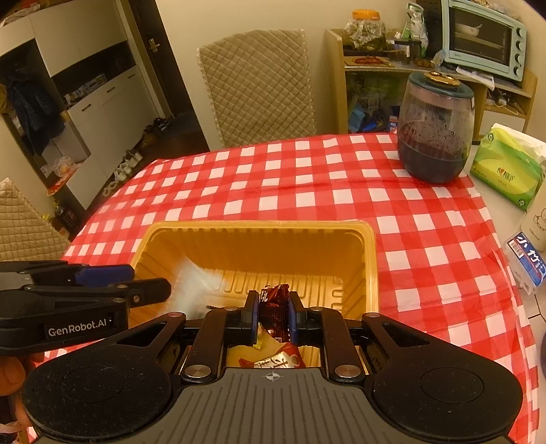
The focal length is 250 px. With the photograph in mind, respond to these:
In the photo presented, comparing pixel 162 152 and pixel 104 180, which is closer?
pixel 104 180

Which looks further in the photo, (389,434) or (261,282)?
(261,282)

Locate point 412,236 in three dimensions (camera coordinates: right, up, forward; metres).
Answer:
(0.181, -0.002, 0.295)

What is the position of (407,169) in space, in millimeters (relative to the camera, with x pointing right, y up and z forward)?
(220, 108, 364)

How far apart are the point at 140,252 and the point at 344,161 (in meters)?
0.349

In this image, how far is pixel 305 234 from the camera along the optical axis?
0.255 metres

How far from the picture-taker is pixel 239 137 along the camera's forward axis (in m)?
1.059

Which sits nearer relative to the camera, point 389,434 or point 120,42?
point 389,434

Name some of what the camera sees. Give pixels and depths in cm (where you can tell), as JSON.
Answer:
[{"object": "green tissue pack", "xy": [504, 167]}, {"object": "orange plastic tray", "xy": [259, 232], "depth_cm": 26.8}, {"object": "silver-white snack bag", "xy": [192, 287]}, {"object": "dark glass jar", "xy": [435, 136]}, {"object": "dark red snack packet", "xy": [273, 307], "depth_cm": 12.2}]

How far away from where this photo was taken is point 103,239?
416mm

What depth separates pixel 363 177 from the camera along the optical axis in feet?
1.229

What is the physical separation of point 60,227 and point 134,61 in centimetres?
198.8

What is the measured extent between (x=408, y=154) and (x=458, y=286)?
0.213 meters

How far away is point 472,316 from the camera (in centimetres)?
21.0

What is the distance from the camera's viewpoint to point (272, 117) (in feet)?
3.240

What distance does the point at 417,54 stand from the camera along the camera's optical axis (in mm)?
661

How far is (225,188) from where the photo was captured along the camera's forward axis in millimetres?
426

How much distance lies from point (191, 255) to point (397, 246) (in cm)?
26.2
